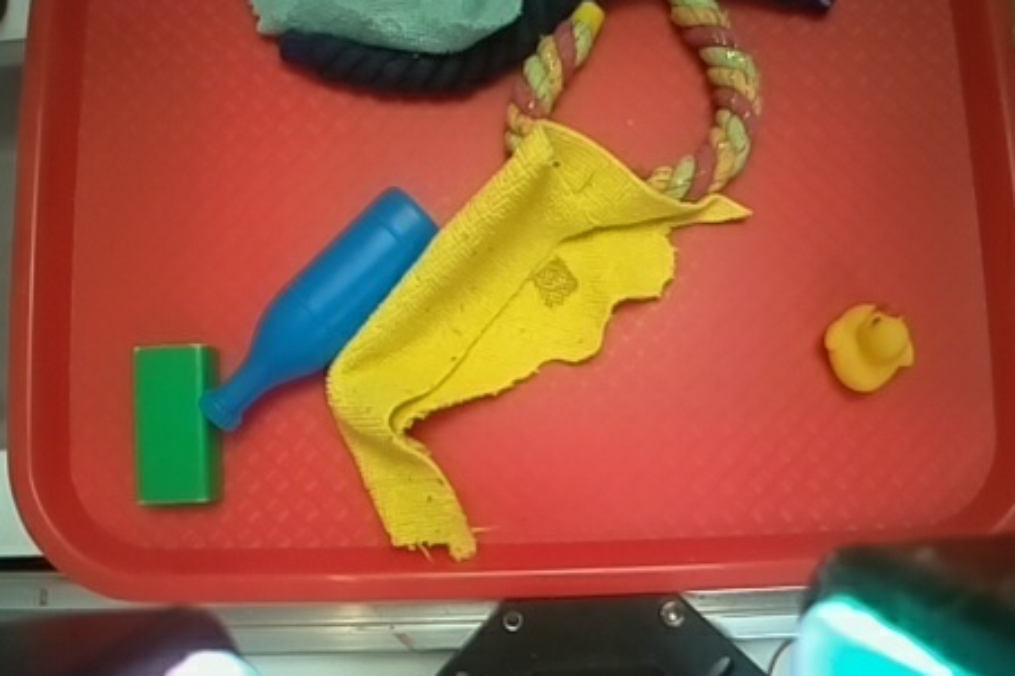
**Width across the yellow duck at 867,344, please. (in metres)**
I'd say 0.032 metres.

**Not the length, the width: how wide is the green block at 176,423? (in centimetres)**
About 2.8 centimetres, judging by the image.

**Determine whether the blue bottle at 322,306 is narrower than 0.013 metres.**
Nope

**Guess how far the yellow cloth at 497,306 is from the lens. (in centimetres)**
Its depth is about 28.3 centimetres.

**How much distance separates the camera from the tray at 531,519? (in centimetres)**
The tray at 531,519 sits about 28.5 centimetres away.

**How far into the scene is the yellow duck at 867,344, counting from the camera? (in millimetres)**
Looks like 281 millimetres.

